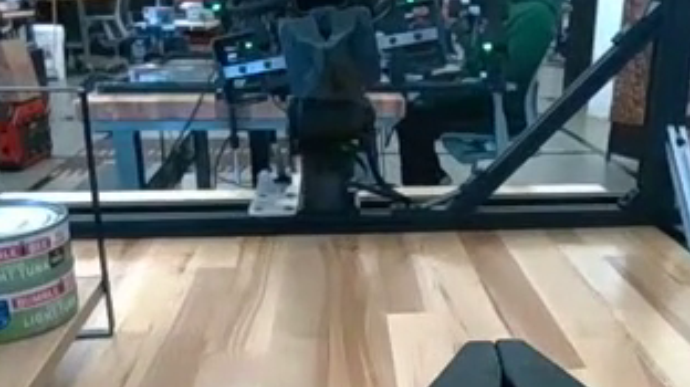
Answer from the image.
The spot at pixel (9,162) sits 479.5 centimetres from the camera.
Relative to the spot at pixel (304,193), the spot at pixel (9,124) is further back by 405.6 centimetres.
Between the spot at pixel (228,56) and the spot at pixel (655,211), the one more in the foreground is the spot at pixel (228,56).
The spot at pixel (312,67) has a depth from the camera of 55.4 centimetres.
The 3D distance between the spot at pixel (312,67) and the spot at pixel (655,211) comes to 43.0 centimetres.
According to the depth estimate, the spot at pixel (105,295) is 54.8 centimetres from the camera.
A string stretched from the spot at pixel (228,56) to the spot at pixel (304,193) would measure 21.8 centimetres.
